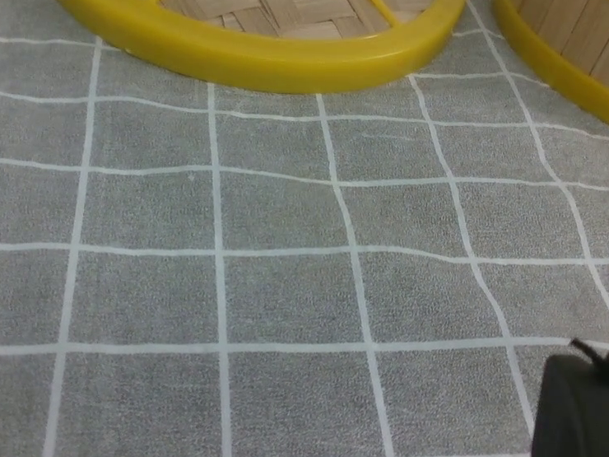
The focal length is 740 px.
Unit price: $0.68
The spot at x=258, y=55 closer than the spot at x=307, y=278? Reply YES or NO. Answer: NO
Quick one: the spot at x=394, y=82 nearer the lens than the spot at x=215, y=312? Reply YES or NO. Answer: NO
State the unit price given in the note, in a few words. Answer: $0.68
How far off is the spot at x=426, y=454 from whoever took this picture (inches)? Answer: 8.6 in
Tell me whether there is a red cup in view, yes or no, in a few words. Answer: No, there isn't.
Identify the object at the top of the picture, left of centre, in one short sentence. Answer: It is a round item with a yellow rim and a woven, tan inside, possibly a basket or steamer part.
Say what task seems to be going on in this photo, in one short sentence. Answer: The gripper seems to be handling or approaching round, yellow-rimmed woven items on a cloth, though the exact task isn't clear.
